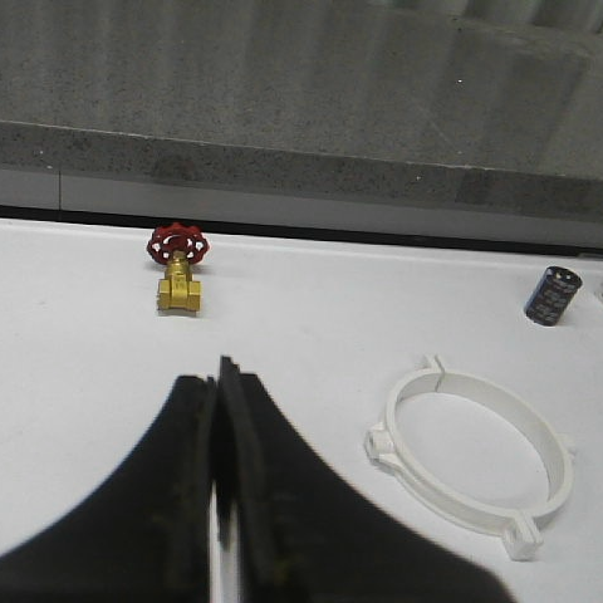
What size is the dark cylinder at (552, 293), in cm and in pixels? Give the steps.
Real size: about 5.1 cm
Edges: (535, 321), (568, 270)
Apparent size = sqrt((568 - 535)^2 + (321 - 270)^2) = 61 px
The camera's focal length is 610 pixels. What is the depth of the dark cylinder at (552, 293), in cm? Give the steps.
Depth = focal length * real size / apparent size = 610 * 5.1 / 61 = 51.0 cm
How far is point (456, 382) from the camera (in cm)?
46.2
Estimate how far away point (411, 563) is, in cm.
6.3
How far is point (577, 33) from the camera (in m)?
1.03
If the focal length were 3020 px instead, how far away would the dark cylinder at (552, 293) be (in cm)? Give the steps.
Depth = focal length * real size / apparent size = 3020 * 5.1 / 61 = 252.5 cm
